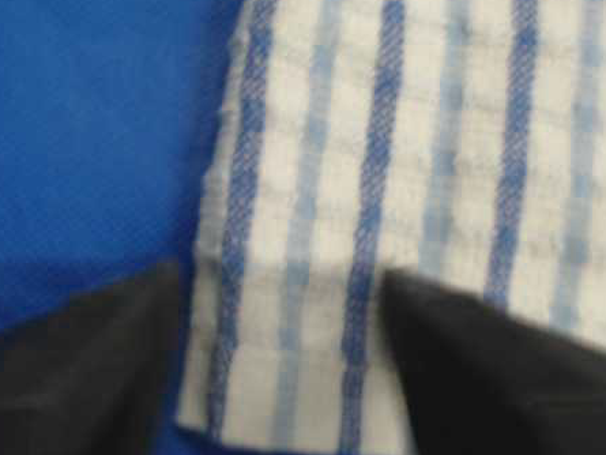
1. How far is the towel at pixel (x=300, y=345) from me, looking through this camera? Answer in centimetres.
roughly 16.5 centimetres
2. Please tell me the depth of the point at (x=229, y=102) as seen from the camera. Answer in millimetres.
roughly 166 millimetres
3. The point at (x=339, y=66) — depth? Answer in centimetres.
roughly 17.1 centimetres
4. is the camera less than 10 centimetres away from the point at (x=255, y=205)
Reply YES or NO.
NO
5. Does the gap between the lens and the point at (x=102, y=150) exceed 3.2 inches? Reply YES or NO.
YES
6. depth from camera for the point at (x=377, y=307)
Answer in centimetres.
roughly 16.6 centimetres
